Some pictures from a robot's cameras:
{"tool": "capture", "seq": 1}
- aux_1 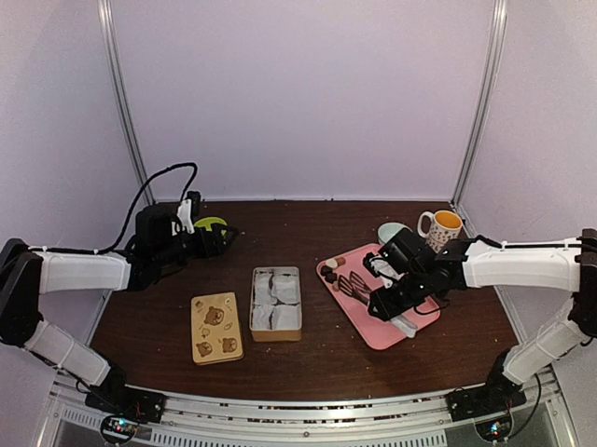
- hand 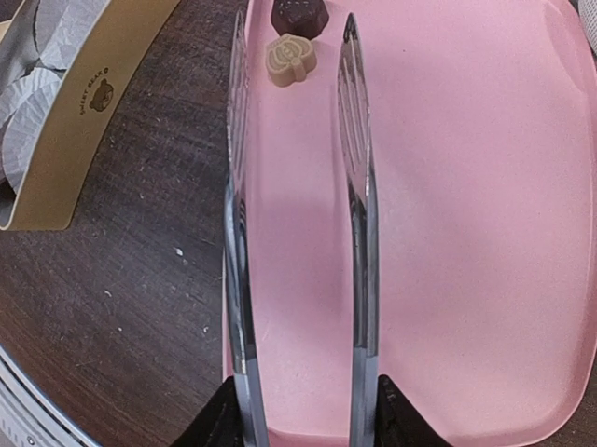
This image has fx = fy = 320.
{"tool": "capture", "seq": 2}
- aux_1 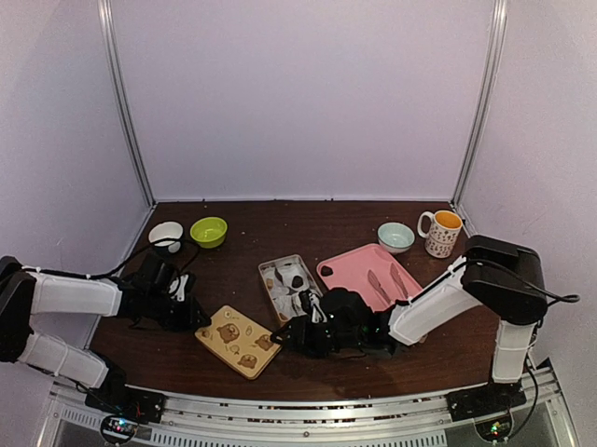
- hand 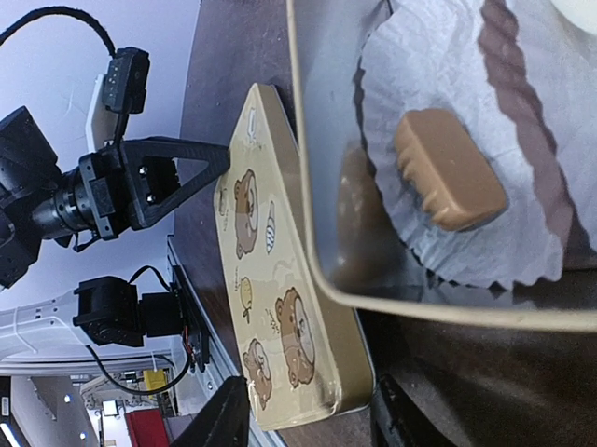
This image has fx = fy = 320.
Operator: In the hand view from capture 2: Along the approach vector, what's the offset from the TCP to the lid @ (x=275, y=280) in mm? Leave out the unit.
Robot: 57
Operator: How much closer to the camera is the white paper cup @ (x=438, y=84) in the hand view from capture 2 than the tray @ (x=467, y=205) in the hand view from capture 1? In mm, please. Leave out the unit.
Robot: 67
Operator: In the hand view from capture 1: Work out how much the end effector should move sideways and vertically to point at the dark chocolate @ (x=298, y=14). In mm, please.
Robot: 4 to the left, 129 up
